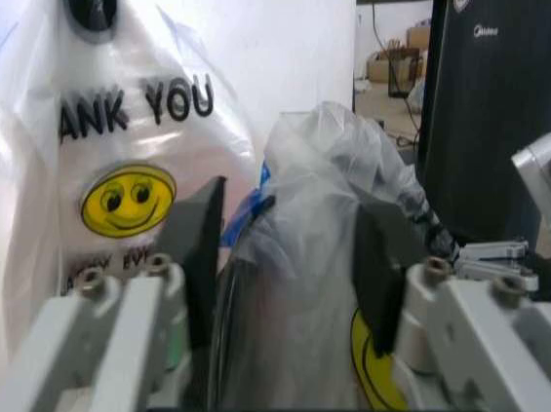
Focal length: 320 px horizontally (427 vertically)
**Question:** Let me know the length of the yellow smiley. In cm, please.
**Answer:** 10cm

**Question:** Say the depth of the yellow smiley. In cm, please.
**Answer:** 39cm

